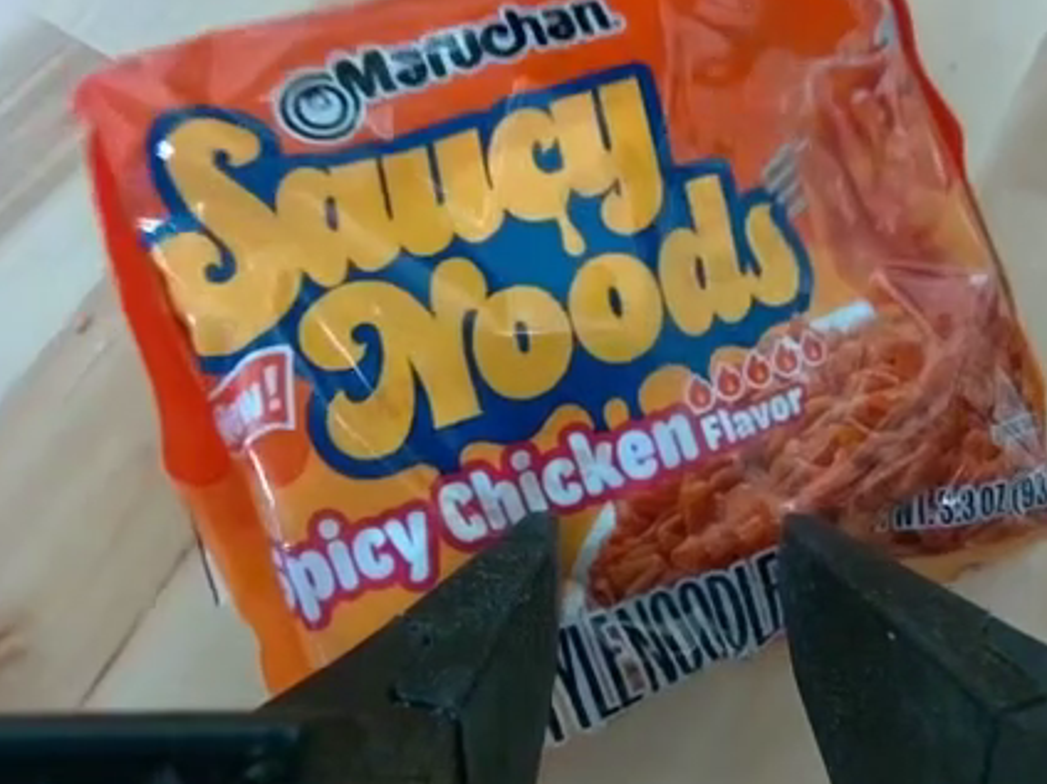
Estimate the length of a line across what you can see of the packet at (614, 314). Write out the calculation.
True size ≈ 12.3 cm
Opposite edges: (168, 452), (974, 204)
Apparent size = √((974 − 168)² + (452 − 204)²) = 843 px
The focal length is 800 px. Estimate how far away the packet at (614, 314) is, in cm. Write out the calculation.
Distance from the camera = focal length × true size / apparent size = 800 × 12.3 / 843 = 11.7 cm
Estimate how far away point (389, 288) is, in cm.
10.3
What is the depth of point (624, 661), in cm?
10.7
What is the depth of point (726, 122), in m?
0.114
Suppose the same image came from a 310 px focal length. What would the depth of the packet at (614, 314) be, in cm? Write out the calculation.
Distance from the camera = focal length × true size / apparent size = 310 × 12.3 / 843 = 4.5 cm
